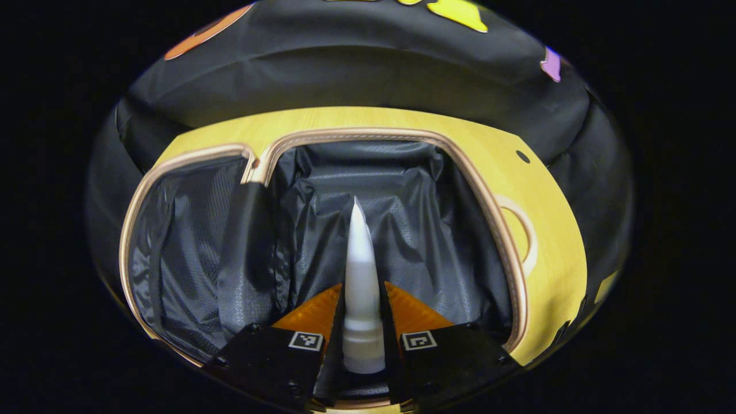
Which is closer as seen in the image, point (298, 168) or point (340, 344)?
point (340, 344)

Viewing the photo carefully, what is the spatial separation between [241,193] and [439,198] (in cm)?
21.1

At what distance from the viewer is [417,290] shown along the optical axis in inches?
6.11

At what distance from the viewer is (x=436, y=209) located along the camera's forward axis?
0.672ft

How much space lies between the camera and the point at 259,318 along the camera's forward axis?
3.48 inches

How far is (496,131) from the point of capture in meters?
0.380

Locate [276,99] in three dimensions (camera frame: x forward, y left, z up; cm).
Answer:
(27.1, 18.4, 25.1)

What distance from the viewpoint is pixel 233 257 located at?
0.325ft

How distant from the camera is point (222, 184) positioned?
5.82 inches

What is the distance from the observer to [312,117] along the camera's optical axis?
0.297m

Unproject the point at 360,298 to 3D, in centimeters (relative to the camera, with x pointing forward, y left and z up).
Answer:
(11.4, 0.4, -7.1)

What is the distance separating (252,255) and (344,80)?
1.151 feet

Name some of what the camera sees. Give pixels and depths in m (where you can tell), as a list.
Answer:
- suitcase [517, 253]: 0.116 m
- white tube [361, 270]

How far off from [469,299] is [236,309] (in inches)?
8.04

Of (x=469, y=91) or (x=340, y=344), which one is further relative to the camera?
(x=469, y=91)

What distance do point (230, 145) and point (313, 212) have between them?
0.453 ft

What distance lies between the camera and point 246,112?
278 millimetres

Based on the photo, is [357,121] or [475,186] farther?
[357,121]
